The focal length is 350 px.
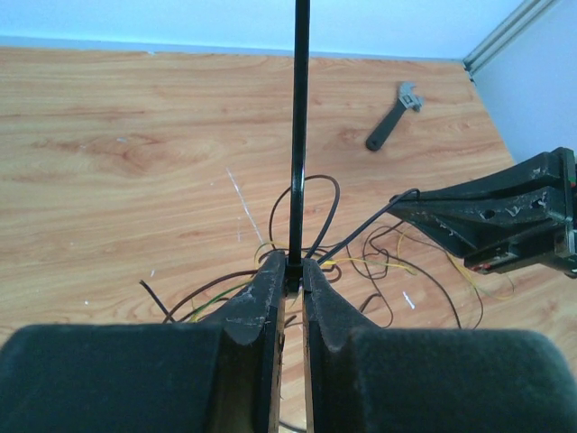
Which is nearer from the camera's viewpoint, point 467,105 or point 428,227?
point 428,227

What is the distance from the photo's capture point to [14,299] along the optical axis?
31.4cm

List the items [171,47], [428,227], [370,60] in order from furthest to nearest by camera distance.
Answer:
[370,60] → [171,47] → [428,227]

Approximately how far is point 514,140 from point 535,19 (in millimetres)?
229

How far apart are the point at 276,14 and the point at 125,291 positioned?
1.394 feet

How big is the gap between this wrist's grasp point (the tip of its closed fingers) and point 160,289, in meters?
0.259

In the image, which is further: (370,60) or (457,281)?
(370,60)

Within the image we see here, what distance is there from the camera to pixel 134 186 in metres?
0.391

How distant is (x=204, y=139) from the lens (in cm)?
44.6

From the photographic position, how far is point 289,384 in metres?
0.104

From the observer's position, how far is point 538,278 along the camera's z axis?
1.917ft

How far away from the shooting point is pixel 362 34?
601mm

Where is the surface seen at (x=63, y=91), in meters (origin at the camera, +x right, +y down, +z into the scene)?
(-0.265, -0.147, 0.400)

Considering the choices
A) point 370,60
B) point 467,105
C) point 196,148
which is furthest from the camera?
point 467,105

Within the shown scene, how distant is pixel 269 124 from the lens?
49.2cm

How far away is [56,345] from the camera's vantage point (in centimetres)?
3.3

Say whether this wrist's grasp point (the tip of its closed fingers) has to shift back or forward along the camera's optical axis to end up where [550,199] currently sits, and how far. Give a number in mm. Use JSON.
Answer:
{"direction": "forward", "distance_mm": 77}

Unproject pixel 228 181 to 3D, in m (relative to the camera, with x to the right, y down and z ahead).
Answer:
(-0.081, -0.047, 0.436)

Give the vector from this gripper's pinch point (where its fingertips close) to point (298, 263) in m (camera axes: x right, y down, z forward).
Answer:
(0.003, -0.002, -0.017)

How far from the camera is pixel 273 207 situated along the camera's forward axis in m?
0.447

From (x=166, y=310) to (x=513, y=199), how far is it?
0.324m

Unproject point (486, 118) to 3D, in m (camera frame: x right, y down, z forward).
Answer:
(0.387, -0.203, 0.701)

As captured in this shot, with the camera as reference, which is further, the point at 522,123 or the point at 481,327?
the point at 522,123

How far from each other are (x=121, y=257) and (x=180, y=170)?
0.397 ft

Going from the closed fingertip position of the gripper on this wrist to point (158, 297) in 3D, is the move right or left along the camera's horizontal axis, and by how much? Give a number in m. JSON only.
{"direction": "left", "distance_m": 0.138}

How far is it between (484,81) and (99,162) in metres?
0.792

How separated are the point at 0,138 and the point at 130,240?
0.167 meters
